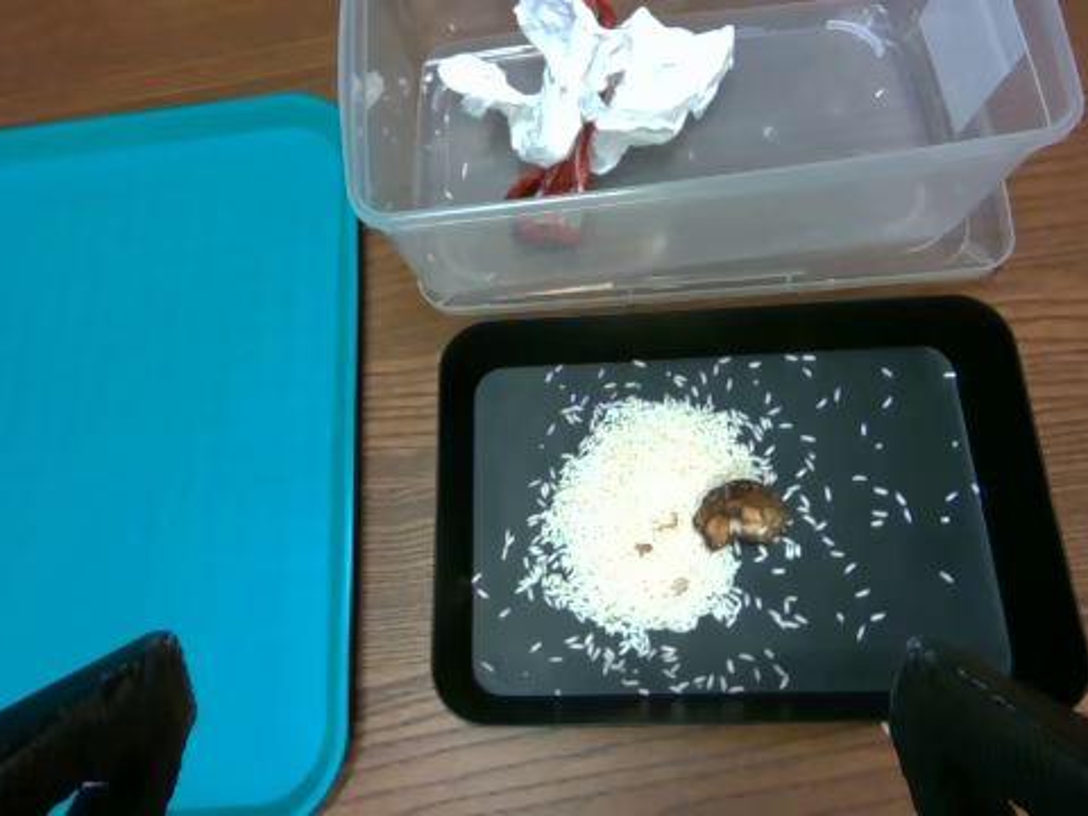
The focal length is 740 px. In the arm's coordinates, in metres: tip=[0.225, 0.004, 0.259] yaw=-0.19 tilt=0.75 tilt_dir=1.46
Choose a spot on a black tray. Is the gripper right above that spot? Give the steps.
Black tray: at (1014, 622)
Going straight down, the gripper lands at: (583, 653)
Offset right in the image ≈ 0.197 m
Offset up in the image ≈ 0.013 m
Image right, in the arm's axes = (cos(yaw), sin(yaw)) = (cos(-0.19), sin(-0.19)) = (0.982, -0.189)
Image up, in the arm's axes = (-sin(yaw), cos(yaw)) = (0.189, 0.982)
Move = offset right * image right + offset up * image up = 0.197 * (0.982, -0.189) + 0.013 * (0.189, 0.982) = (0.196, -0.024) m
Target = tip + move = (0.225, 0.004) + (0.196, -0.024) = (0.421, -0.020) m
Distance to move = sqrt(0.196^2 + (-0.024)^2) = 0.197 m
Lined up (within 0.02 m)? 0.197 >= 0.02, so no
